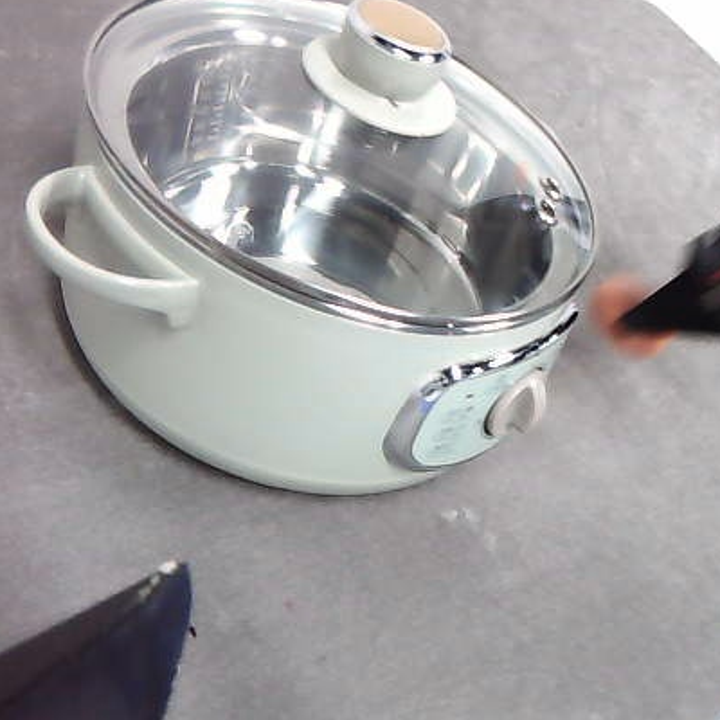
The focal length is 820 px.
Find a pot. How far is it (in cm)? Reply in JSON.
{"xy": [312, 296], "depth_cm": 30.2}
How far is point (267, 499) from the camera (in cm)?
40.5
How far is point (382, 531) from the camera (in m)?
0.419
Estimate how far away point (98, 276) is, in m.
0.290
